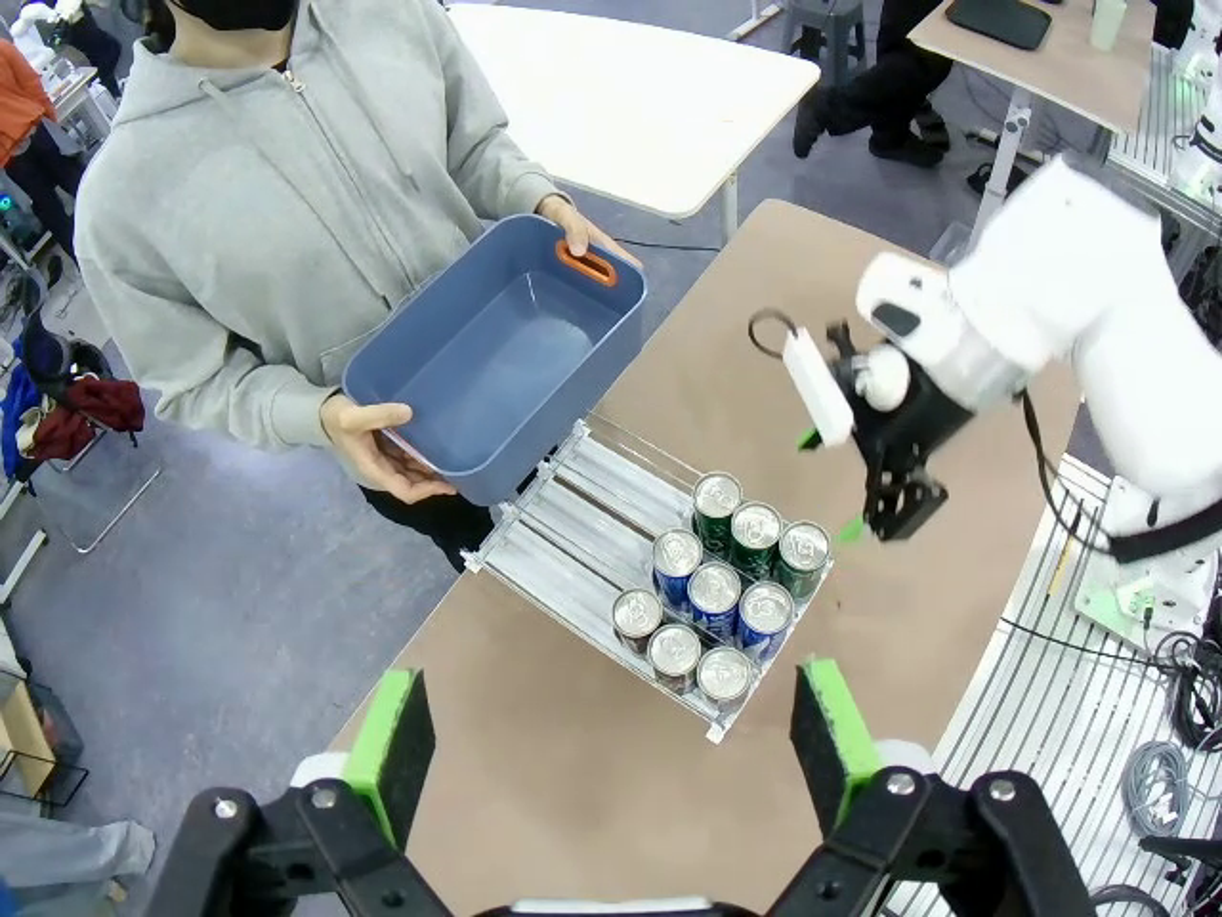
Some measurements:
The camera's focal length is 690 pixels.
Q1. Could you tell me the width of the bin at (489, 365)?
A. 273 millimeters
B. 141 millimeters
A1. A

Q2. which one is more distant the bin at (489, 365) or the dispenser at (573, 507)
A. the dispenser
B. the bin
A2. A

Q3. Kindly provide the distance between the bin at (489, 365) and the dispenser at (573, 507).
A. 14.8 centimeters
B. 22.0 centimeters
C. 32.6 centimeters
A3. B

